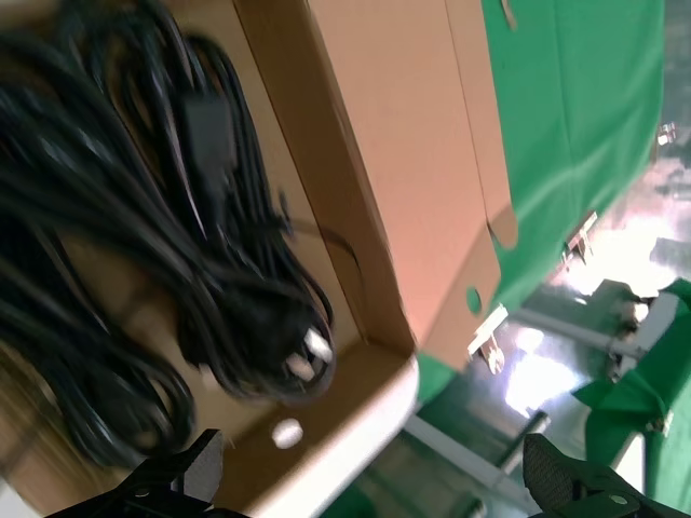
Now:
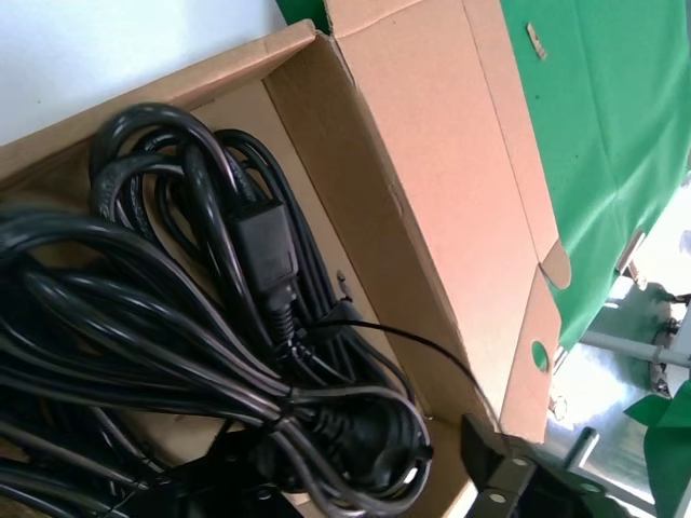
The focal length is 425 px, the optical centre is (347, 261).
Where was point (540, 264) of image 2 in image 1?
[488, 222]
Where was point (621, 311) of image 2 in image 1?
[588, 306]
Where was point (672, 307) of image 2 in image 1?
[635, 307]
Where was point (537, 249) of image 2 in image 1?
[486, 206]
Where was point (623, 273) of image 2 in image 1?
[572, 249]
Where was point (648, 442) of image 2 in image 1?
[589, 424]
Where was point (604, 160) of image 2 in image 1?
[564, 136]
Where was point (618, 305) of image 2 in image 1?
[586, 302]
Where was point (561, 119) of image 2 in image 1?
[525, 89]
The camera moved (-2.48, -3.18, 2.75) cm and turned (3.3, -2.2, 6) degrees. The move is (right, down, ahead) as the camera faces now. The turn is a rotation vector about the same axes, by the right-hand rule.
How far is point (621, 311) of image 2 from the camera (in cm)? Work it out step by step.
Same point in image 1: (588, 306)
Lens distortion: small
With the camera's turn undone = (588, 306) rotated by (-3.3, 2.2, -6) degrees = (616, 305)
Parallax in y = 305 − 311 = -6 px, too small to triangulate
Estimated depth ≈ 241.5 cm
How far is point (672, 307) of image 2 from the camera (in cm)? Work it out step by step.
Same point in image 1: (635, 307)
Lens distortion: small
With the camera's turn undone = (635, 307) rotated by (-3.3, 2.2, -6) degrees = (666, 301)
Parallax in x = 666 − 672 = -6 px, too small to triangulate
Estimated depth ≈ 285.9 cm
